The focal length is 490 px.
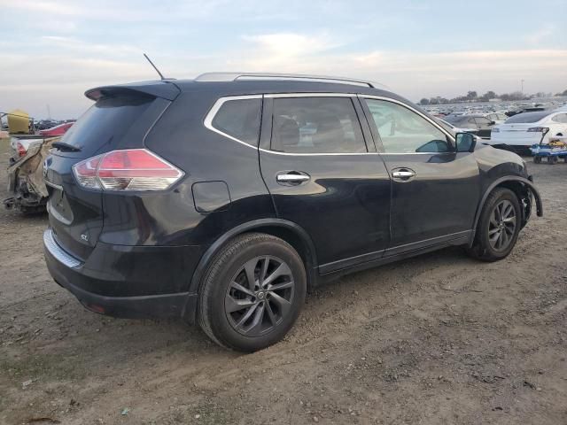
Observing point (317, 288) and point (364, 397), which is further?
point (317, 288)

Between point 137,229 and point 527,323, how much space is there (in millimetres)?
2892

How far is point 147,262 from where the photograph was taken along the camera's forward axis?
9.33ft

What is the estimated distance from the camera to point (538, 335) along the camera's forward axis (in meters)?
3.46

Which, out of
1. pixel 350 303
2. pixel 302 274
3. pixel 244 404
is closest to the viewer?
pixel 244 404

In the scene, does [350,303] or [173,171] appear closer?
[173,171]

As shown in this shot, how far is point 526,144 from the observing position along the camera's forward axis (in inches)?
558

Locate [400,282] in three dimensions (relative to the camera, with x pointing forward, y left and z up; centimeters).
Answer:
(455, -110, -65)

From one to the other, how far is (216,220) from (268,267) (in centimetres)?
54

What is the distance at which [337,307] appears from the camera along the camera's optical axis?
4.06m

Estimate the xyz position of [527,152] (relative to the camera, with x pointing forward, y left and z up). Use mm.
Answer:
(14805, -7410, 1815)

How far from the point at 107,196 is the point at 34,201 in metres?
5.28

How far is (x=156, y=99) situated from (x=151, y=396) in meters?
1.81

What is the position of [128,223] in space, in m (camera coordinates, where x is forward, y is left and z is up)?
(2.81, 0.90, -0.06)

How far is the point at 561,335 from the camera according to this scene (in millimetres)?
3453

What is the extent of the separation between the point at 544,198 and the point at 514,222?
3995mm

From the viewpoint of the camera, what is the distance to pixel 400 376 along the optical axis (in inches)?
119

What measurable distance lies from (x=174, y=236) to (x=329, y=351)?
134 centimetres

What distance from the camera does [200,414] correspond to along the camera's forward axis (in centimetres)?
270

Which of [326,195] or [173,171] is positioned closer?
[173,171]

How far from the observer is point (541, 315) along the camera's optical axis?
3779 millimetres

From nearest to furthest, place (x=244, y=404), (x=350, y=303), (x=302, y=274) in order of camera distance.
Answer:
(x=244, y=404) → (x=302, y=274) → (x=350, y=303)

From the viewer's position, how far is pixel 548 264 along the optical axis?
16.0 feet
